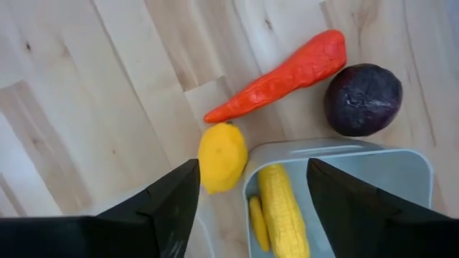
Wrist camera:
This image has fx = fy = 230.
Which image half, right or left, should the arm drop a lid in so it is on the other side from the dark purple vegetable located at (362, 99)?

left

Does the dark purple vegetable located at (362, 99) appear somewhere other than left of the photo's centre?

yes

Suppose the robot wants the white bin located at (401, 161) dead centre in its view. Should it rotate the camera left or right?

right

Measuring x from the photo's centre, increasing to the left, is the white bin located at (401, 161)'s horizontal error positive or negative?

negative

